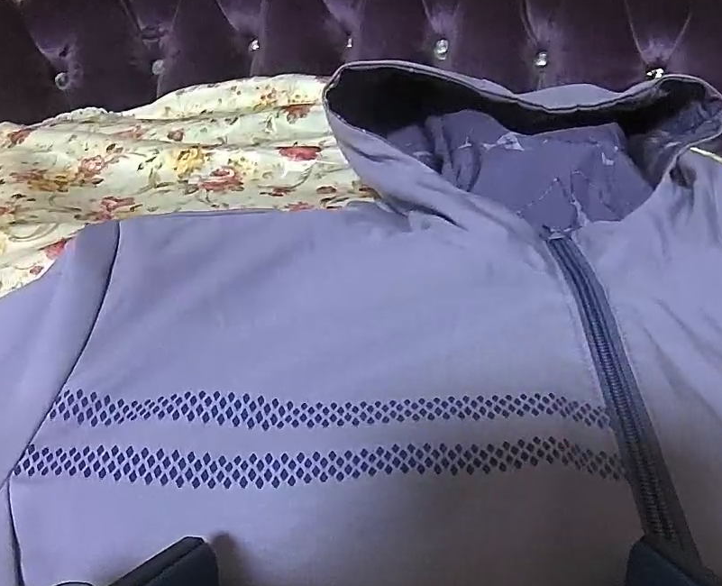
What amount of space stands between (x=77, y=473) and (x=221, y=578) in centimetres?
4.9

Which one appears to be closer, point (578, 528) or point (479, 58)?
point (578, 528)

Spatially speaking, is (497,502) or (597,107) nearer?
(497,502)

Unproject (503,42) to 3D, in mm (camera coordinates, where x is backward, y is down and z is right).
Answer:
(-545, -219, 117)

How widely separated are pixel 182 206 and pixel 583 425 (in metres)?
0.28

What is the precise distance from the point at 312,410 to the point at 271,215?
109mm

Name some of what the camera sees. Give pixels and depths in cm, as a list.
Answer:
- lilac hooded jacket (342, 335): 20.2 cm

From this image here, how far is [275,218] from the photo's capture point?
26.0cm

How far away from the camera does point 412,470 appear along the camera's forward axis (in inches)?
6.22

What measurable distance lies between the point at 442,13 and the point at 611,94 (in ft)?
0.84

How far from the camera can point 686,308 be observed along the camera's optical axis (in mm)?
222

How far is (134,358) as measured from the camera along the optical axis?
0.19m

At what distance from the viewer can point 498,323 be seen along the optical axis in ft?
0.69

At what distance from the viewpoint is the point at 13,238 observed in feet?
0.94

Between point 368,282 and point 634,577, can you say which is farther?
point 368,282

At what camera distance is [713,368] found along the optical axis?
0.20 meters

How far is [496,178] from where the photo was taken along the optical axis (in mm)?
313

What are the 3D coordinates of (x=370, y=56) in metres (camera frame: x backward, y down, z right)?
(-0.604, -0.222, 0.005)
